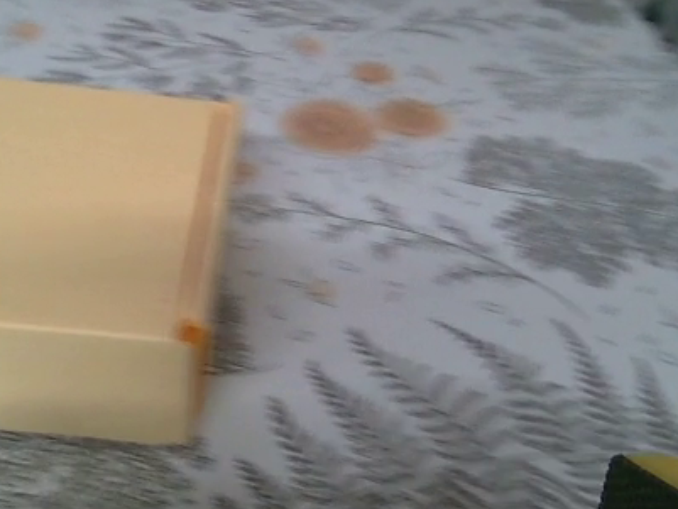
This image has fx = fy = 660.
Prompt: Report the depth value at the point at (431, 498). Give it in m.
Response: I'd estimate 0.181 m.

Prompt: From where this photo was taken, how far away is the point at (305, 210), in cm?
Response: About 25.1 cm.

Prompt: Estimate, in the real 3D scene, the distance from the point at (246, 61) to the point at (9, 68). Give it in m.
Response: It's about 0.109 m.

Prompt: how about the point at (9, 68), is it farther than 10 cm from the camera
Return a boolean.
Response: true

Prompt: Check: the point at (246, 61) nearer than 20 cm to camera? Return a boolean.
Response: false

